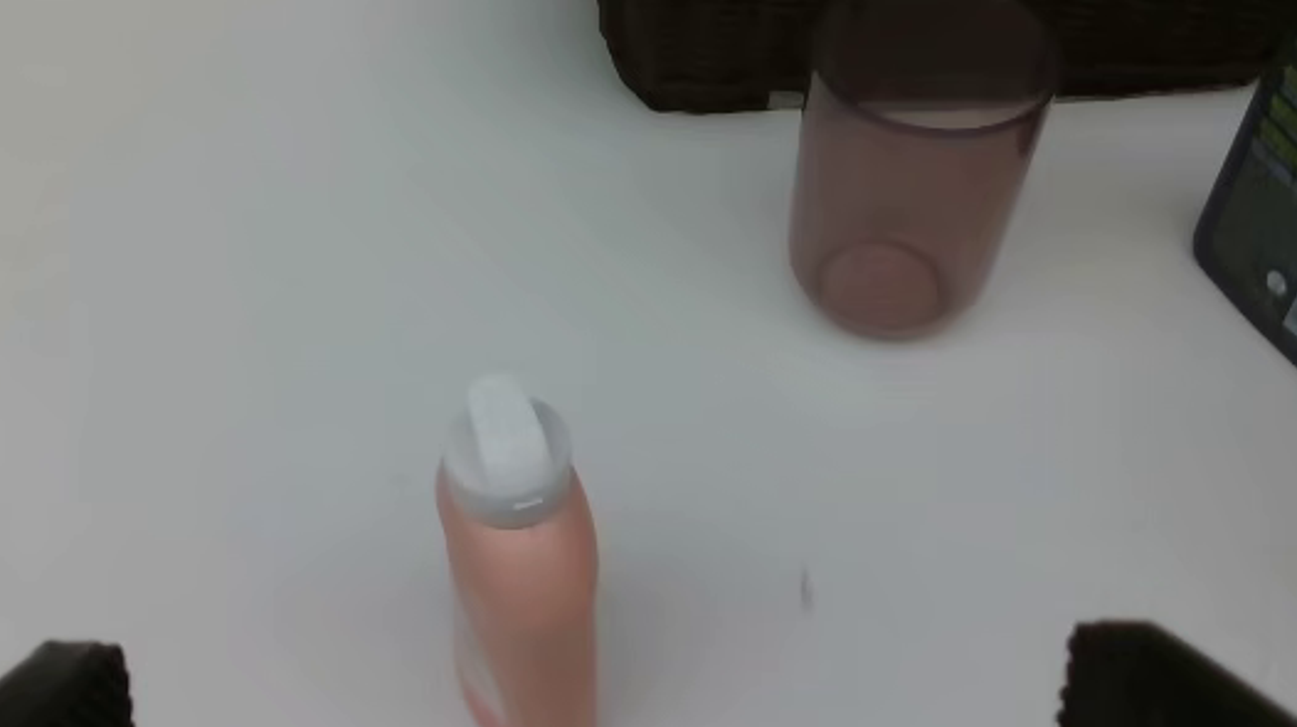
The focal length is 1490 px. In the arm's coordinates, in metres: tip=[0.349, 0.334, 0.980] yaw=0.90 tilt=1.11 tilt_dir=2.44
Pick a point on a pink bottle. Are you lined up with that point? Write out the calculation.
Pink bottle: at (521, 605)
Going straight down, the gripper lands: below the picture
Offset right in the picture ≈ 0.000 m
Offset up in the picture ≈ 0.102 m
Picture right, in the arm's axes = (cos(yaw), sin(yaw)) = (cos(0.90), sin(0.90)) = (0.622, 0.783)
Picture up, in the arm's axes = (-sin(yaw), cos(yaw)) = (-0.783, 0.622)
Move = offset right × picture right + offset up × picture up = 0.000 × (0.622, 0.783) + 0.102 × (-0.783, 0.622) = (-0.080, 0.063) m
Goal = tip + move = (0.349, 0.334) + (-0.080, 0.063) = (0.269, 0.397) m
Length of the move = √((-0.080)² + 0.063²) = 0.102 m
Lined up (within 0.02 m)? 0.102 ≥ 0.02, so no
